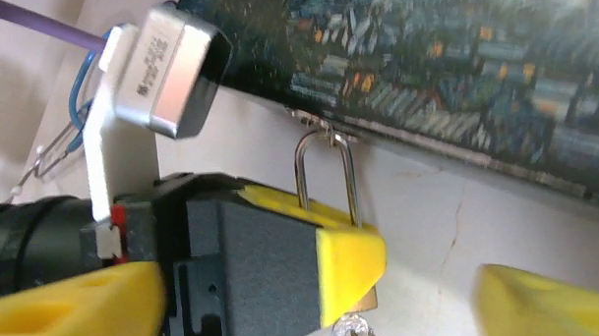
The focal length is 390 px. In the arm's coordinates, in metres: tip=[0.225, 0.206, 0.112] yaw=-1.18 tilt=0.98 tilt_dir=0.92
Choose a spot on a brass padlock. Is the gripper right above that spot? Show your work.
Brass padlock: pixel (370, 299)
Spot straight below the gripper: (456, 280)
Offset right in the picture ≈ -0.024 m
Offset up in the picture ≈ -0.008 m
Picture right, in the arm's axes = (cos(yaw), sin(yaw)) = (cos(-1.18), sin(-1.18)) = (0.381, -0.925)
Picture up, in the arm's axes = (-sin(yaw), cos(yaw)) = (0.925, 0.381)
Move = offset right · picture right + offset up · picture up = -0.024 · (0.381, -0.925) + (-0.008) · (0.925, 0.381) = (-0.017, 0.019) m
New position = tip + move = (0.225, 0.206) + (-0.017, 0.019) = (0.208, 0.225) m
Distance to move = √((-0.017)² + 0.019²) = 0.025 m
Lined up (within 0.02 m)? 0.025 ≥ 0.02, so no
